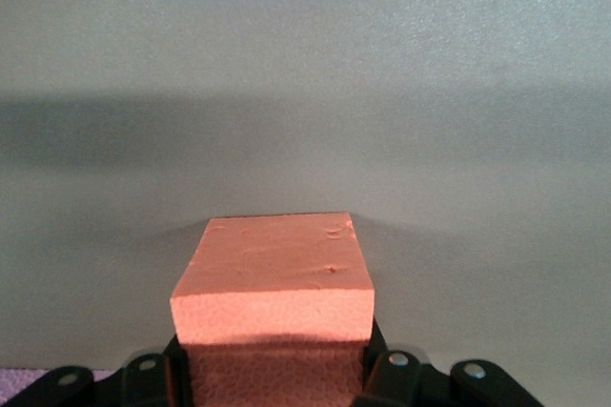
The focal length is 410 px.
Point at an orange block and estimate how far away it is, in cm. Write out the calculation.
Location: (272, 298)
Edge pixels: (172, 317), (372, 317)
Size in the image = 372 - 172 = 200 px
Actual size ~ 5.9 cm
Distance = focal length * actual size / size in the image = 410 * 5.9 / 200 = 12.1 cm
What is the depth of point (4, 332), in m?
0.19
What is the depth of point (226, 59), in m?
0.16
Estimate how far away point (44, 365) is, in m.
0.20
